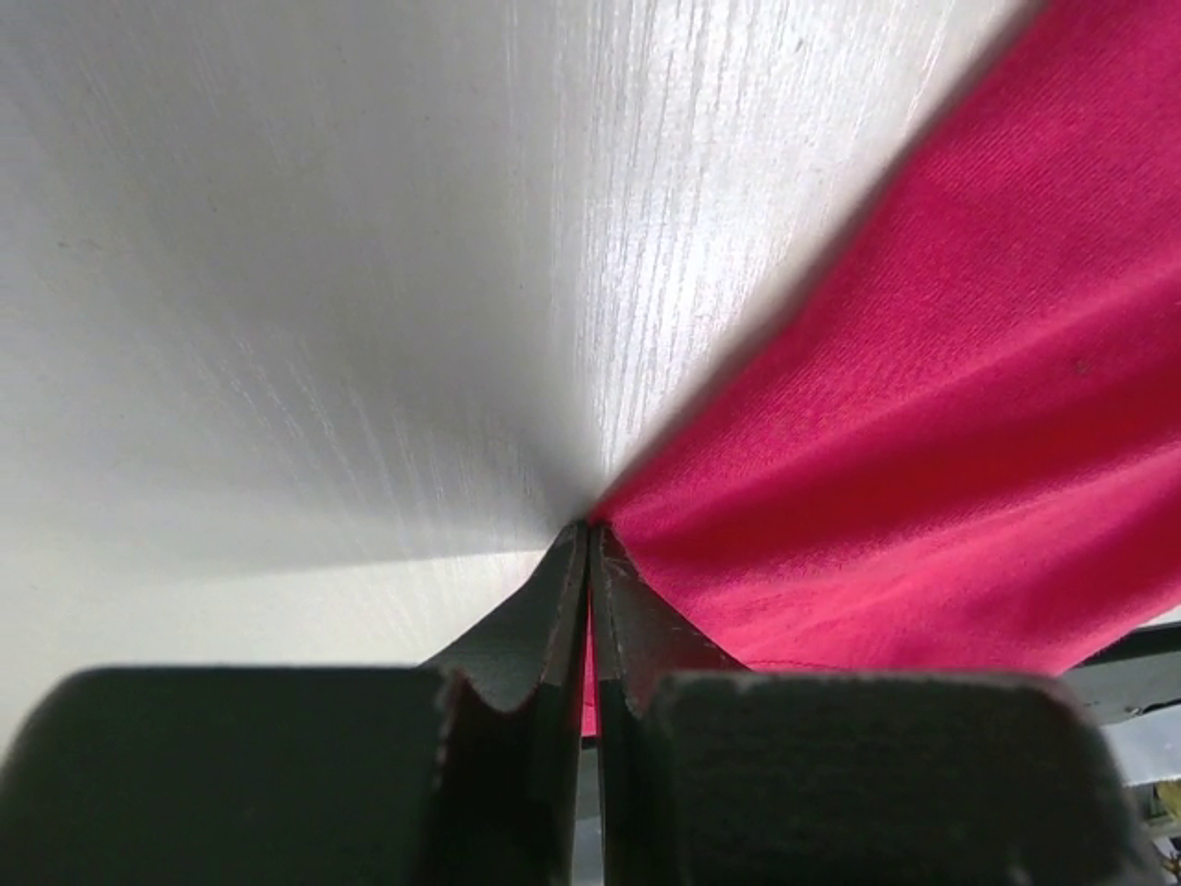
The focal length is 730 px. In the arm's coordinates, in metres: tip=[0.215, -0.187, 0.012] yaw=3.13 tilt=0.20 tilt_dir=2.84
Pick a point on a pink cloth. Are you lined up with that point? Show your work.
Pink cloth: at (932, 480)
Spot straight below the gripper: (586, 537)
Error right in the image ≈ 0.061 m
Error up in the image ≈ 0.025 m
Image right, in the arm's axes = (cos(yaw), sin(yaw)) = (cos(3.13), sin(3.13)) = (-1.000, 0.012)
Image up, in the arm's axes = (-sin(yaw), cos(yaw)) = (-0.012, -1.000)
Move = error right × image right + error up × image up = 0.061 × (-1.000, 0.012) + 0.025 × (-0.012, -1.000) = (-0.061, -0.024) m
Goal = tip + move = (0.215, -0.187) + (-0.061, -0.024) = (0.154, -0.211) m
Distance to move = √((-0.061)² + (-0.024)²) = 0.066 m
Lined up (within 0.02 m)? 0.066 ≥ 0.02, so no
